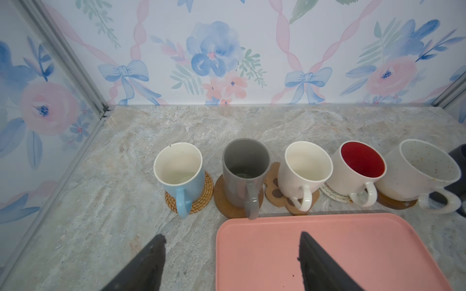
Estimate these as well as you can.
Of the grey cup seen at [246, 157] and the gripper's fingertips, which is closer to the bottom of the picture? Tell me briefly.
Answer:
The gripper's fingertips are closer to the bottom edge than the grey cup seen at [246, 157].
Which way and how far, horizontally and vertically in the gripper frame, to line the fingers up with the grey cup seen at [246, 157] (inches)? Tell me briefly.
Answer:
The gripper should go 1.5 inches right and 2.8 inches down.
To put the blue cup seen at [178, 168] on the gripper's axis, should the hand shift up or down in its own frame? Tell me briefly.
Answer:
It's down.
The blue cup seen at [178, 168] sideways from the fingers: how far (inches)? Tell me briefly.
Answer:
My estimate is 4.1 inches left.
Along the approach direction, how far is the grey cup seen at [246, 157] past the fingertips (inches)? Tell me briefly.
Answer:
I'd say 8.9 inches.
